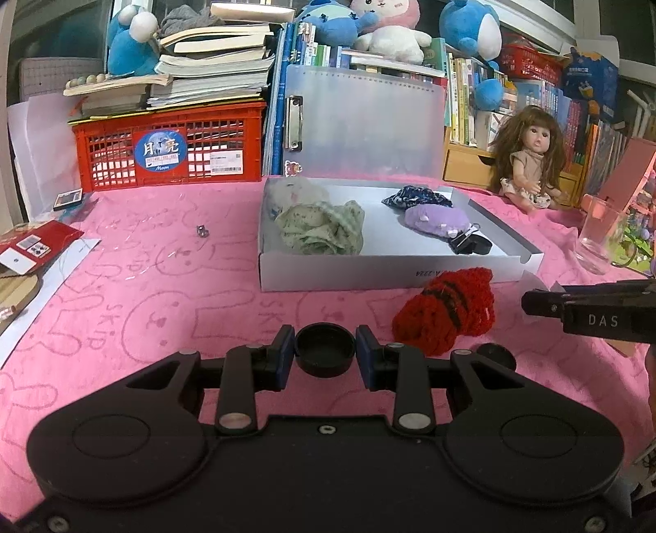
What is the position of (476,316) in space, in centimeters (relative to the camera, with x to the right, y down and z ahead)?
(10.1, 4.0, 18.7)

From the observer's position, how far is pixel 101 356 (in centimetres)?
16.4

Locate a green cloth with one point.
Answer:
(324, 230)

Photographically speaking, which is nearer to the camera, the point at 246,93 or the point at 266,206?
the point at 266,206

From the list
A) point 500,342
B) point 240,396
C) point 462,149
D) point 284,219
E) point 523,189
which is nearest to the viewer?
point 240,396

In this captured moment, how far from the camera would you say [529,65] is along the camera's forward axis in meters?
0.555

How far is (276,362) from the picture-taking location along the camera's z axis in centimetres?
9.8

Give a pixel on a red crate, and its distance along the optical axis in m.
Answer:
[172, 152], 0.478 m

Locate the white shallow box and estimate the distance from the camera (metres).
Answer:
[369, 275], 0.251 metres

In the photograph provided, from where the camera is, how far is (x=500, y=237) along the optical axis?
354 mm

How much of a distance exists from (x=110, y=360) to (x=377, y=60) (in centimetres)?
62.0

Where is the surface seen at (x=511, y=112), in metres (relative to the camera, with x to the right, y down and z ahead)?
(0.425, -0.334, 0.550)

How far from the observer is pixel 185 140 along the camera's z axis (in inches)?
18.57

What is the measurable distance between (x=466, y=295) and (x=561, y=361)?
0.390ft

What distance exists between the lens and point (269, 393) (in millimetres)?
164

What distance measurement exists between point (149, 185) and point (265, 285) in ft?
1.342

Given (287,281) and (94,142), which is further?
(94,142)

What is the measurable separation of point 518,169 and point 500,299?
0.423m

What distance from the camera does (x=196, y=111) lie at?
439mm

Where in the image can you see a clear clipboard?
(365, 123)

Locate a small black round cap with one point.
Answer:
(325, 349)

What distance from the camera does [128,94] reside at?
0.408 m
